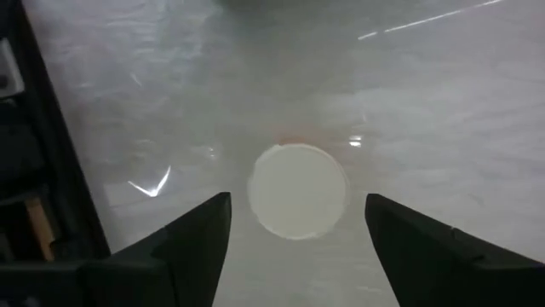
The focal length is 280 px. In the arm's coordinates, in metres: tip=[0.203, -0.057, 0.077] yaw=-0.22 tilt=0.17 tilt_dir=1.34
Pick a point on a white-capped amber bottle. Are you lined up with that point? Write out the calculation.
White-capped amber bottle: at (297, 189)
Spot straight below the gripper: (296, 187)
Offset right in the image ~ 0.001 m
Offset up in the image ~ -0.001 m
Image right, in the arm's axes = (cos(yaw), sin(yaw)) = (cos(-0.22), sin(-0.22)) = (0.976, -0.218)
Image up, in the arm's axes = (-sin(yaw), cos(yaw)) = (0.218, 0.976)
Move = offset right * image right + offset up * image up = 0.001 * (0.976, -0.218) + (-0.001) * (0.218, 0.976) = (0.001, -0.001) m
Target = tip + move = (0.203, -0.057) + (0.001, -0.001) = (0.204, -0.058) m
Length of the move = sqrt(0.001**2 + (-0.001)**2) = 0.001 m
Lined up (within 0.02 m)? 0.001 < 0.02, so yes
